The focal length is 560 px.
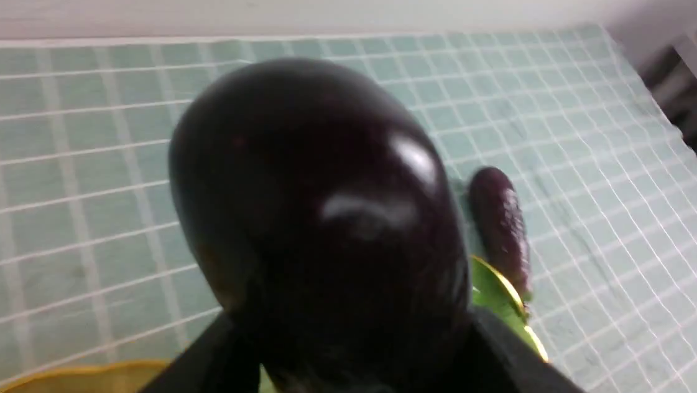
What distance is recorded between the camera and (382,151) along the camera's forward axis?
0.082 metres

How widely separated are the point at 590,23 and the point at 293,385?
988 millimetres

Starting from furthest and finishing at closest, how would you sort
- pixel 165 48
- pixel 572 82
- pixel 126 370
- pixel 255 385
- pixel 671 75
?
pixel 671 75 → pixel 572 82 → pixel 165 48 → pixel 126 370 → pixel 255 385

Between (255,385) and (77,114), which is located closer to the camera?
(255,385)

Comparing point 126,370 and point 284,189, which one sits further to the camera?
point 126,370

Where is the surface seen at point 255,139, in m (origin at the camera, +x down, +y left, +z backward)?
(-0.008, 0.013, -0.078)

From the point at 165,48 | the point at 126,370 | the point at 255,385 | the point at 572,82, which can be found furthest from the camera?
the point at 572,82

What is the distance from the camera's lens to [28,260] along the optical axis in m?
0.399

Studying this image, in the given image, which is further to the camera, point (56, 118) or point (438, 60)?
point (438, 60)

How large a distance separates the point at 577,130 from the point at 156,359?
0.626m

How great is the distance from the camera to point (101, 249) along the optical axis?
425 mm

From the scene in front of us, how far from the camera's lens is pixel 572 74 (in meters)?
0.850

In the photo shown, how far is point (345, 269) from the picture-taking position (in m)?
0.078

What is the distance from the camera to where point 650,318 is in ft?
2.104

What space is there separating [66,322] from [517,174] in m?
0.505

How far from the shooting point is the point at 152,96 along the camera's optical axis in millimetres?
515

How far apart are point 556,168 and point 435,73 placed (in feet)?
0.640

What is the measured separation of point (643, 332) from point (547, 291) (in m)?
0.129

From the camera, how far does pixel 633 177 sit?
776 mm

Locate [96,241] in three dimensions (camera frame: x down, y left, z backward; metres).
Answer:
(0.034, 0.191, -0.426)

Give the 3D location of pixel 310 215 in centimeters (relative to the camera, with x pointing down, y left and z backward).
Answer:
(0.3, 0.5, -7.7)

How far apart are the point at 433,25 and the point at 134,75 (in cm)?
40.0

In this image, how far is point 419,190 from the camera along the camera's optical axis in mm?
85
